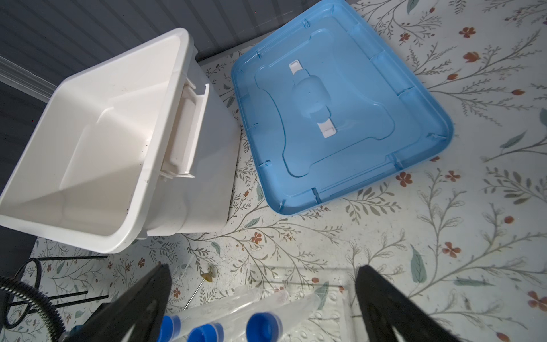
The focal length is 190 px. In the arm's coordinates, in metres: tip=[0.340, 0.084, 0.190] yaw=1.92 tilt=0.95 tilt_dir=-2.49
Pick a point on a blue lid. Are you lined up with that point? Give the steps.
Blue lid: pixel (342, 118)
Spot straight below the gripper: (316, 263)
Gap right in the image ≈ 0.063 m
Gap up in the image ≈ 0.185 m
Image right, in the arm's axes = (cos(yaw), sin(yaw)) = (cos(1.92), sin(1.92)) = (-0.342, 0.940)
Image up, in the arm's axes = (-sin(yaw), cos(yaw)) = (-0.940, -0.342)
Move = gap right × image right + gap up × image up = 0.063 × (-0.342, 0.940) + 0.185 × (-0.940, -0.342) = (-0.195, -0.004) m
New position = tip + move = (0.340, 0.084) + (-0.195, -0.004) = (0.145, 0.080) m
Length of the move = √((-0.195)² + (-0.004)²) = 0.195 m
Lined up (within 0.02 m)? 0.195 ≥ 0.02, so no
